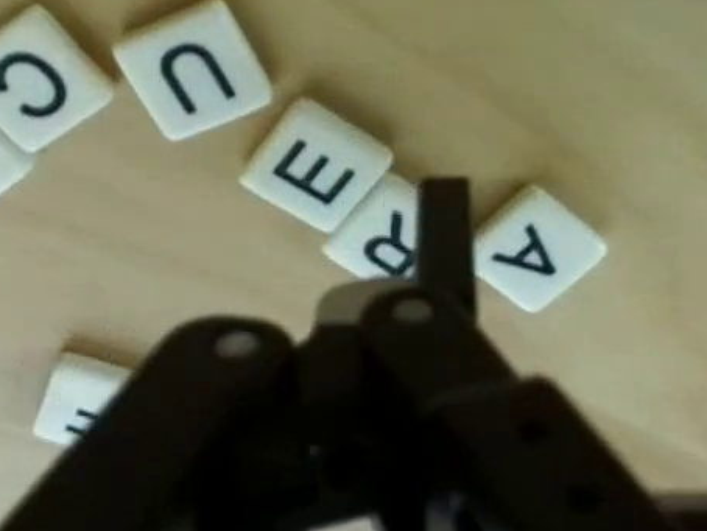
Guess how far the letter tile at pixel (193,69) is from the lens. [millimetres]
Approx. 174 mm
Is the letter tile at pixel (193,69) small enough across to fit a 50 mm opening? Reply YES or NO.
YES
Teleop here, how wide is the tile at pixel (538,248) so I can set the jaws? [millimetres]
Approx. 19 mm
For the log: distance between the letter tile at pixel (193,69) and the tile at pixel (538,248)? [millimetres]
Approx. 65 mm
